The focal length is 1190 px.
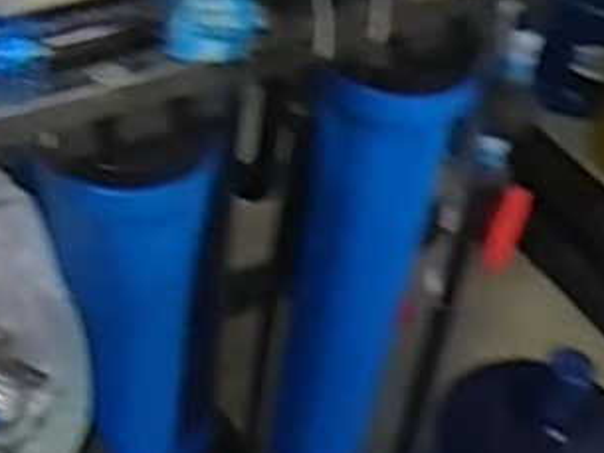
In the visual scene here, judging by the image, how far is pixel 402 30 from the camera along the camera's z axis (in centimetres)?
88.3

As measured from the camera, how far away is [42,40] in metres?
0.769

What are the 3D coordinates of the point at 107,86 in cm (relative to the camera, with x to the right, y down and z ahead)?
(-12.1, -8.8, 74.5)

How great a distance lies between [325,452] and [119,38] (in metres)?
0.567

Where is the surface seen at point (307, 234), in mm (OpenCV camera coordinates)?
(5, 7, 1099)

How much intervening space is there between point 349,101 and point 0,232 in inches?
11.44

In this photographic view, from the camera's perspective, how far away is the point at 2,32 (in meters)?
0.734

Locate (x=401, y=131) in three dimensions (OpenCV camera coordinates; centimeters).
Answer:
(7.7, -7.4, 94.7)

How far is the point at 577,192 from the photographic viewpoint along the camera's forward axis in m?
2.128

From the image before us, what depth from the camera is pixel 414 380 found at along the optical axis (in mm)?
1305

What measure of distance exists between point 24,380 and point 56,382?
0.086ft

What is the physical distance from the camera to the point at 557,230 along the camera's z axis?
211.0 cm

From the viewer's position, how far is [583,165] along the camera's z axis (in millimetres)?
2116

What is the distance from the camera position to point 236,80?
2.630 ft

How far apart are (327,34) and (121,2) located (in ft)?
0.464

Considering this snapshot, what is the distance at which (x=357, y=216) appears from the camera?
1.047 m
